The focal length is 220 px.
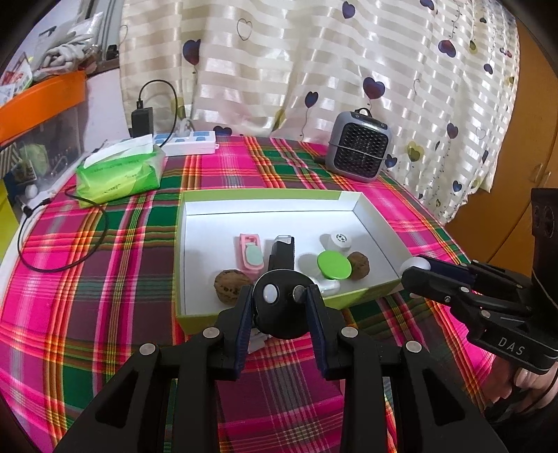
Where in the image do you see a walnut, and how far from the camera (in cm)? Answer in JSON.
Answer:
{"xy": [228, 286], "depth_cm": 15.9}

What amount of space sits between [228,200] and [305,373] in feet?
0.641

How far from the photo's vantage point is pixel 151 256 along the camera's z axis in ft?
0.624

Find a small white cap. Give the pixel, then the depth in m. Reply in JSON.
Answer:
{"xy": [340, 239], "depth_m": 0.233}

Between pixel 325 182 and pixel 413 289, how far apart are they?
28.2cm

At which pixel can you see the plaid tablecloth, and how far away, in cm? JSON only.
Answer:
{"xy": [105, 296], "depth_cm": 14.5}

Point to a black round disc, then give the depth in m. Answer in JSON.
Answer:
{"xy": [281, 307], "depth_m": 0.115}

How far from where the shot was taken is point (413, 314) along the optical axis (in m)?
0.196

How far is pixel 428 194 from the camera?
0.804 metres

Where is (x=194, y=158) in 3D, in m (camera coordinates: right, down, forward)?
(-0.157, -0.146, 0.357)

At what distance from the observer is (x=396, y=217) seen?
34.1 centimetres

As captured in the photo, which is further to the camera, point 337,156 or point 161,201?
point 337,156

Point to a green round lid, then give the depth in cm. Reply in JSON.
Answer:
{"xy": [334, 265], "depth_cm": 18.8}

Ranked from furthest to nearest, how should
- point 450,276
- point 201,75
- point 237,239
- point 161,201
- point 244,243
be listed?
point 201,75 → point 161,201 → point 237,239 → point 244,243 → point 450,276

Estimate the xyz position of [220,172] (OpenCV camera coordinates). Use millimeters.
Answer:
(-95, -105, 334)

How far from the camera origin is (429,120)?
19.96 inches

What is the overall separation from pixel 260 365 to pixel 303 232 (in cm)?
16.1

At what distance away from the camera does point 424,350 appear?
59 millimetres

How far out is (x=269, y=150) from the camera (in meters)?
0.444

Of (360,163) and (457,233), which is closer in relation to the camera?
(360,163)

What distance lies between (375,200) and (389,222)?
0.069m

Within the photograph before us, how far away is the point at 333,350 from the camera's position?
71 millimetres
